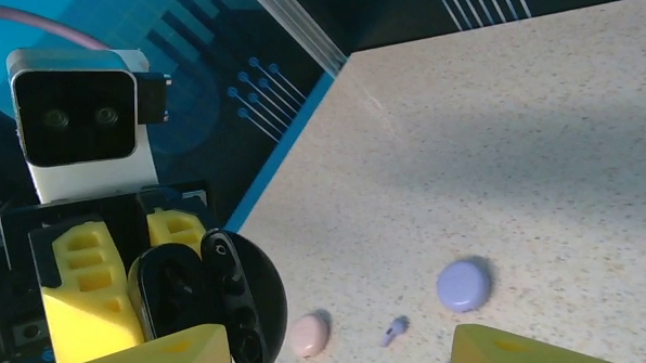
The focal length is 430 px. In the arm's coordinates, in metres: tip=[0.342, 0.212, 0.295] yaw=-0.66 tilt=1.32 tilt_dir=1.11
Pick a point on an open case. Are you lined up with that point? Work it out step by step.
Open case: pixel (218, 297)
Spot straight below the gripper: below the picture
Error right in the picture ≈ -0.049 m
Error up in the picture ≈ 0.030 m
Picture right, in the arm's axes = (cos(yaw), sin(yaw)) = (cos(-0.66), sin(-0.66)) = (0.790, -0.613)
Picture up, in the arm's axes = (-sin(yaw), cos(yaw)) = (0.613, 0.790)
Move = error right × picture right + error up × picture up = -0.049 × (0.790, -0.613) + 0.030 × (0.613, 0.790) = (-0.020, 0.054) m
New position = tip + move = (0.342, 0.212) + (-0.020, 0.054) = (0.322, 0.266) m
Length of the move = √((-0.020)² + 0.054²) = 0.058 m
Lined up (within 0.02 m)? 0.058 ≥ 0.02, so no
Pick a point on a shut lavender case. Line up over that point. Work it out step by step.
Shut lavender case: pixel (464, 284)
Spot straight below the gripper: below the picture
Error right in the picture ≈ -0.060 m
Error up in the picture ≈ 0.171 m
Picture right, in the arm's axes = (cos(yaw), sin(yaw)) = (cos(-0.66), sin(-0.66)) = (0.790, -0.613)
Picture up, in the arm's axes = (-sin(yaw), cos(yaw)) = (0.613, 0.790)
Move = error right × picture right + error up × picture up = -0.060 × (0.790, -0.613) + 0.171 × (0.613, 0.790) = (0.057, 0.172) m
New position = tip + move = (0.342, 0.212) + (0.057, 0.172) = (0.399, 0.384) m
Length of the move = √(0.057² + 0.172²) = 0.181 m
Lined up already (within 0.02 m)? 0.181 ≥ 0.02, so no
